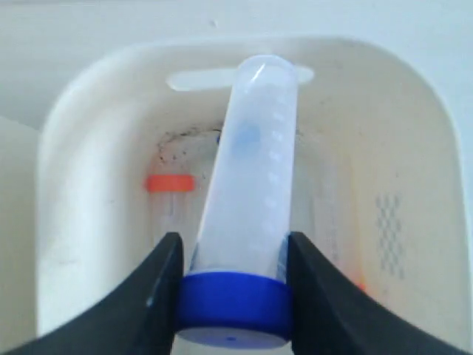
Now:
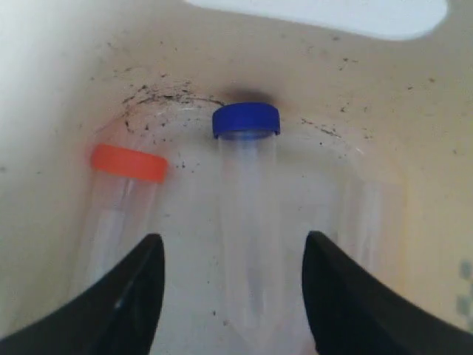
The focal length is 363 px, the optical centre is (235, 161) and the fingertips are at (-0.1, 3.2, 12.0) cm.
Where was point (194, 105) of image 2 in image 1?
[202, 135]
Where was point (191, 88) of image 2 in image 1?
[196, 126]
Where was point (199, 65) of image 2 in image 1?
[197, 114]
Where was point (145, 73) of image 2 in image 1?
[166, 126]
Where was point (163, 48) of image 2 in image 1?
[170, 114]
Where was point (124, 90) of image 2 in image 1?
[155, 139]
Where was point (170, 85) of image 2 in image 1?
[182, 127]
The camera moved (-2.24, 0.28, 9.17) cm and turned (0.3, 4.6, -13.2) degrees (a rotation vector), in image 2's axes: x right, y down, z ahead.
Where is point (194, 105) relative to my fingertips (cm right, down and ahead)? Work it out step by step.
In image 1: (202, 135)
Lens distortion: small
With the camera's turn undone = (202, 135) rotated by (-0.3, -4.6, 13.2) degrees = (179, 126)
Shift in y = 126 - 105 = 21 px
Pixels from centre = 126 - 161 = -35 px
Depth = (focal length · move down - pixels from centre · move ahead) / shift = (363 · 0.28 - (-35) · 9.17) / 21 = (101.64 - (-320.95)) / 21 = 422.59 / 21 = 20.1 cm
Right of the camera = (x - centre x) · depth / focal length = (194 - 235) · 20.1 / 363 = -2.3 cm
Down from the camera = (y - centre y) · depth / focal length = (105 - 161) · 20.1 / 363 = -3.1 cm
Offset = (right, down, depth) - fingertips = (-2.3, -3.1, 20.1) - (-0.1, 3.2, 12.0) = (-2.2, -6.3, 8.1) cm
Between the fingers? no
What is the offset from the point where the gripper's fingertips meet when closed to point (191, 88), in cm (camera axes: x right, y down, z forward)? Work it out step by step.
In image 1: (196, 126)
Lens distortion: small
With the camera's turn undone = (196, 126) rotated by (-0.3, -4.6, 13.2) degrees = (175, 116)
Shift in y = 116 - 88 = 28 px
Pixels from centre = 116 - 161 = -45 px
Depth = (focal length · move down - pixels from centre · move ahead) / shift = (363 · 0.28 - (-45) · 9.17) / 28 = (101.64 - (-412.65)) / 28 = 514.29 / 28 = 18.4 cm
Right of the camera = (x - centre x) · depth / focal length = (191 - 235) · 18.4 / 363 = -2.2 cm
Down from the camera = (y - centre y) · depth / focal length = (88 - 161) · 18.4 / 363 = -3.7 cm
Offset = (right, down, depth) - fingertips = (-2.2, -3.7, 18.4) - (-0.1, 3.2, 12.0) = (-2.1, -6.9, 6.4) cm
Between the fingers? no
